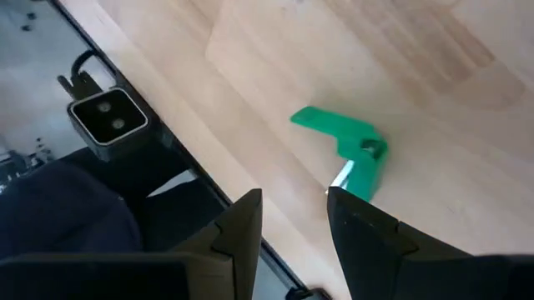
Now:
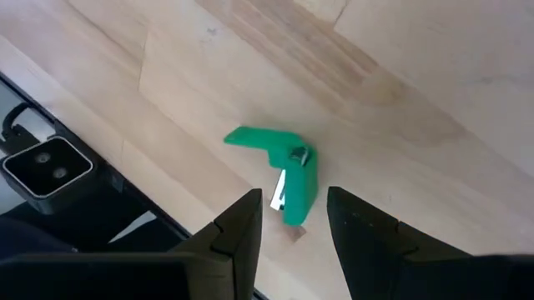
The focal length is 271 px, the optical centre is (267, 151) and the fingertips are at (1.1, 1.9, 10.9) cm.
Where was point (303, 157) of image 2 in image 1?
[371, 149]
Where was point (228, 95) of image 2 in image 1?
[302, 72]
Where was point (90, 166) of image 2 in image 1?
[145, 121]
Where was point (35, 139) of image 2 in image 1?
[99, 88]
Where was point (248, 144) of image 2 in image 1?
[316, 127]
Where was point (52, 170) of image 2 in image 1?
[112, 120]
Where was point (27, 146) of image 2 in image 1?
[92, 93]
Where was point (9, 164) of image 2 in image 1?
[76, 109]
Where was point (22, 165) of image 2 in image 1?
[86, 111]
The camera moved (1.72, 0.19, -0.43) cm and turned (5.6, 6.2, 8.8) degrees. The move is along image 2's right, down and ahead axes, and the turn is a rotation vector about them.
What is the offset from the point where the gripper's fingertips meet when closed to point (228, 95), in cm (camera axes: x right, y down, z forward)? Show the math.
Match in image 1: (302, 72)
Lens distortion: small
Without the rotation = (302, 72) rotated by (-5.6, -6.2, -8.8) degrees = (262, 98)
Shift in x = 262 - 228 = 34 px
Pixels from centre = 262 - 267 = -5 px
Depth = (focal length * move right - pixels from centre * move ahead) / shift = (271 * 1.72 - (-5) * (-0.43)) / 34 = (466.12 - 2.15) / 34 = 463.97 / 34 = 13.6 cm
Right of the camera = (x - centre x) * depth / focal length = (228 - 267) * 13.6 / 271 = -2.0 cm
Down from the camera = (y - centre y) * depth / focal length = (95 - 151) * 13.6 / 271 = -2.8 cm
Offset = (right, down, depth) - fingertips = (-2.0, -2.8, 13.6) - (1.1, 1.9, 10.9) = (-3.1, -4.7, 2.7) cm
Between the fingers? no
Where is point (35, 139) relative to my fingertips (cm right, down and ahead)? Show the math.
Match in image 1: (99, 88)
Lens distortion: small
Without the rotation = (99, 88) rotated by (-5.6, -6.2, -8.8) degrees = (52, 142)
Shift in x = 52 - 35 = 17 px
Pixels from centre = 52 - 267 = -215 px
Depth = (focal length * move right - pixels from centre * move ahead) / shift = (271 * 1.72 - (-215) * (-0.43)) / 17 = (466.12 - 92.45) / 17 = 373.67 / 17 = 22.0 cm
Right of the camera ~ -19.2 cm
Down from the camera ~ -1.0 cm
Offset = (right, down, depth) - fingertips = (-19.2, -1.0, 22.0) - (1.1, 1.9, 10.9) = (-20.3, -2.9, 11.1) cm
Between the fingers? no
